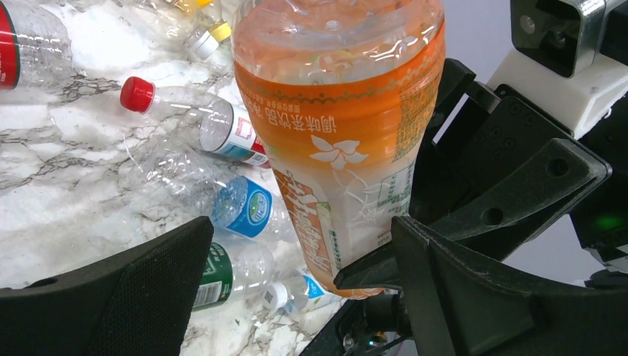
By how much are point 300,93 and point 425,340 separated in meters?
0.090

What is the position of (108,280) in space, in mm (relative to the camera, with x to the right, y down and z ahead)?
(-51, 24, 78)

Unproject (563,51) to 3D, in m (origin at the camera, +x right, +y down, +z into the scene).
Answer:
(0.114, -0.060, 0.147)

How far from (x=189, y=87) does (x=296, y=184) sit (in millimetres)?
348

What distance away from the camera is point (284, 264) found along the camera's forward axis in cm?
44.8

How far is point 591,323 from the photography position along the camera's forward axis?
0.153ft

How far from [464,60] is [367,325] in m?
0.573

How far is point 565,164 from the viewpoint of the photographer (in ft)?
0.442

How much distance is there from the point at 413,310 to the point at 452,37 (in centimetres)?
71.7

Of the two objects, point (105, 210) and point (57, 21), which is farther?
point (105, 210)

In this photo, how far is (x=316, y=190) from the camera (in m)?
0.108

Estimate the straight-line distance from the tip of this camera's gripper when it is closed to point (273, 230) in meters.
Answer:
0.284

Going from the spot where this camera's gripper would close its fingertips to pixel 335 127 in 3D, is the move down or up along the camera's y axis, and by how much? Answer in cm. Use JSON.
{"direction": "up", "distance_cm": 3.2}

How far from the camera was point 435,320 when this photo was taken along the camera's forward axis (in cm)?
9.8

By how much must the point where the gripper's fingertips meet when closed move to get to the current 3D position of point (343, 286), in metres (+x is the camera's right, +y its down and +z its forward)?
(0.020, 0.034, 0.013)

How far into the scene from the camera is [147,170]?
0.332 meters

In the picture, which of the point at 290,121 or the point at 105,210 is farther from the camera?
the point at 105,210

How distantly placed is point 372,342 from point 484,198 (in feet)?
1.585

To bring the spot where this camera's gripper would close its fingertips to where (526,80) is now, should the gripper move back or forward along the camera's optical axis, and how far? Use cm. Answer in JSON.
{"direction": "forward", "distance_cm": 2.2}

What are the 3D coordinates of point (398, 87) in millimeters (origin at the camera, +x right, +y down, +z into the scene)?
(19, -23, 77)

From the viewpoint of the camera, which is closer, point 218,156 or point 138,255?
point 138,255

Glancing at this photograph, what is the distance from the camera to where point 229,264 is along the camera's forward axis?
309mm

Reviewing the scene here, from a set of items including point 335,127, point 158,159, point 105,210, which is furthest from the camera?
point 158,159

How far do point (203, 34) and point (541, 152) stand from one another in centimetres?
37.3

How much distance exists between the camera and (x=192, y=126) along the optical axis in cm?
39.2

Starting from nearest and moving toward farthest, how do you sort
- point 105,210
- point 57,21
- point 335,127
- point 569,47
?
point 335,127, point 569,47, point 57,21, point 105,210

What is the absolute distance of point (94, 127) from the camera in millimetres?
300
